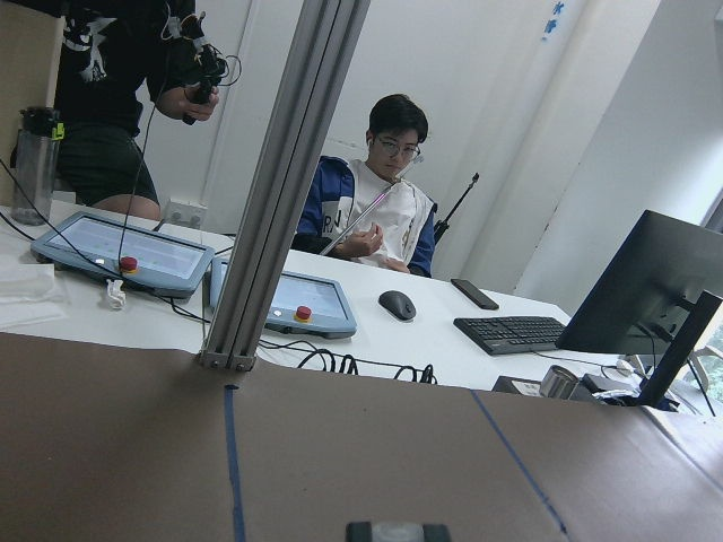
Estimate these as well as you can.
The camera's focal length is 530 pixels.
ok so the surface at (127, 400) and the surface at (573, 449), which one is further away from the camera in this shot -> the surface at (573, 449)
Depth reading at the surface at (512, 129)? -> about 2551mm
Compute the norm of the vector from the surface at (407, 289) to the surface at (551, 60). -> about 1603mm
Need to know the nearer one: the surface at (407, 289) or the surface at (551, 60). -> the surface at (407, 289)
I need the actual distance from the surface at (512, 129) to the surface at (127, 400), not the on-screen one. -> about 2363mm
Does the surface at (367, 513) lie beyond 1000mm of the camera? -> nope
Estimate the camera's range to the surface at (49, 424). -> about 512mm
